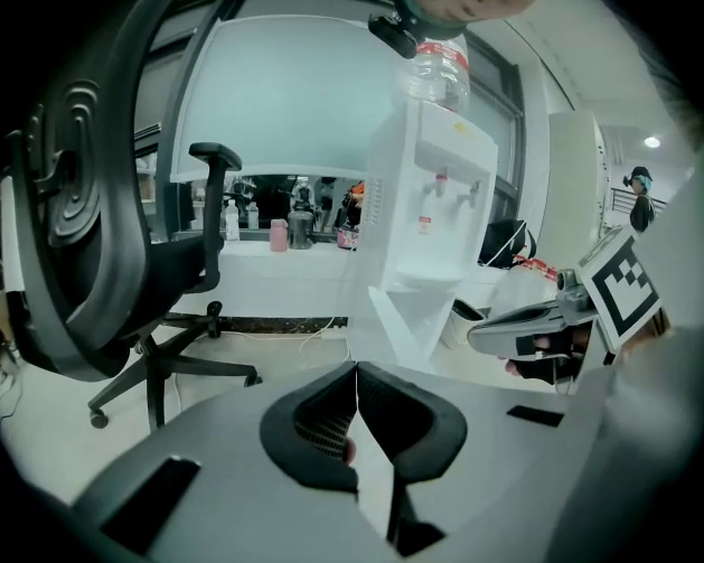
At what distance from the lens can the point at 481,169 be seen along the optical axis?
0.31 meters

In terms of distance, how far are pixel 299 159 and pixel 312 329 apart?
2.910 ft

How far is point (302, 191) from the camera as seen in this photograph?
89.9 centimetres

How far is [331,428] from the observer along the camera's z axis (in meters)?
0.08

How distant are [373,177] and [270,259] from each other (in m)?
0.47

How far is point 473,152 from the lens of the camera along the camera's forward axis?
11.24 inches

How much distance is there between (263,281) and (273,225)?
23.6cm

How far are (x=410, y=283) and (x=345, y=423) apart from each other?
0.34m

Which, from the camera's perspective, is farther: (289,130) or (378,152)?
(289,130)

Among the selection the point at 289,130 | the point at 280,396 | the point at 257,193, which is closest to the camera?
the point at 280,396

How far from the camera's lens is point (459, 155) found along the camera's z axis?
28.4 centimetres

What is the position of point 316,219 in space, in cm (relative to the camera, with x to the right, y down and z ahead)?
(-22.3, -38.3, 100.3)

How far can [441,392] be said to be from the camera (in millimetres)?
65

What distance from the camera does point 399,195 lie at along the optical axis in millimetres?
307

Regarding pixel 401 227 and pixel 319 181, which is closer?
pixel 401 227

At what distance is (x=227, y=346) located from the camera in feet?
2.01

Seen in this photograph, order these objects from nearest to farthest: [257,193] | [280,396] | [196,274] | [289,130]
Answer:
[280,396]
[196,274]
[289,130]
[257,193]

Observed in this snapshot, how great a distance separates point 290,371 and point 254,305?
315 mm

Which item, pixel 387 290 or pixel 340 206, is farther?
pixel 340 206

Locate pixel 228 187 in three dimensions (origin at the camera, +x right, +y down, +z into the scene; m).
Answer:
(-0.739, -0.562, 0.804)

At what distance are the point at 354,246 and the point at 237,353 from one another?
2.253 ft

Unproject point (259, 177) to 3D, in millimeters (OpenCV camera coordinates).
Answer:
(-535, -597, 809)

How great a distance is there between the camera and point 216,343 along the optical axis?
61.2 centimetres
